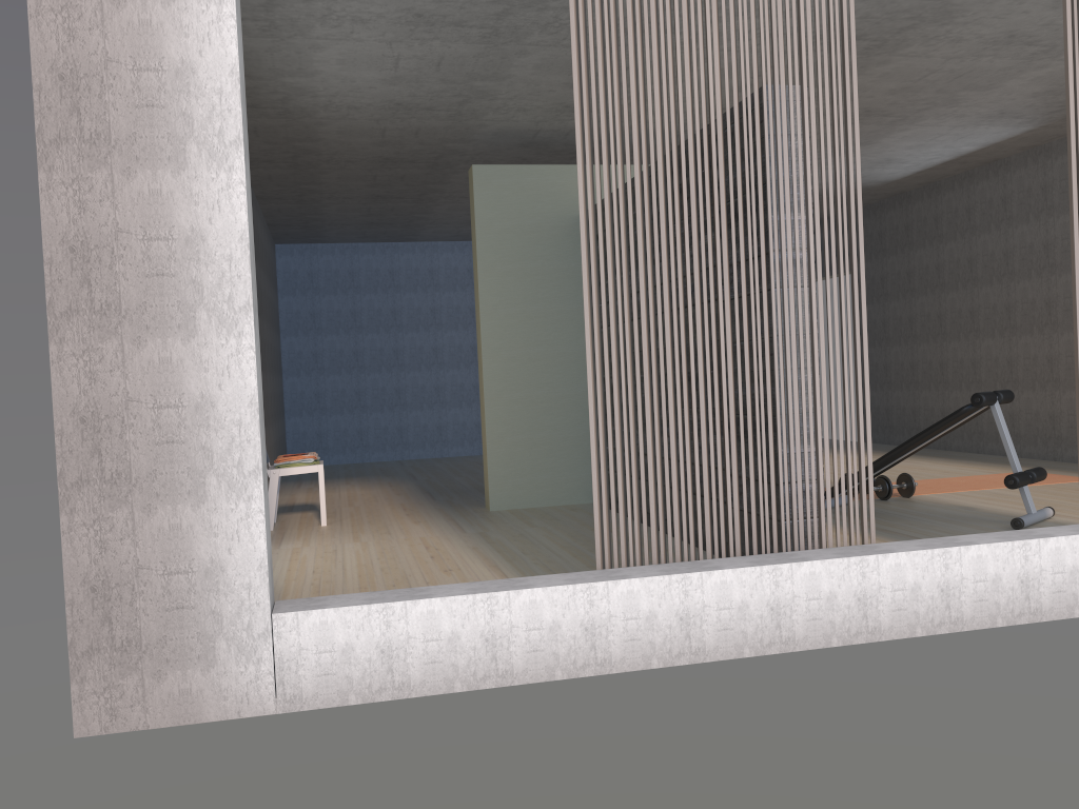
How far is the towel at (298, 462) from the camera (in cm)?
661.0
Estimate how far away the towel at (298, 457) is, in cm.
660.5
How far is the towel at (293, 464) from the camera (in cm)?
660.6
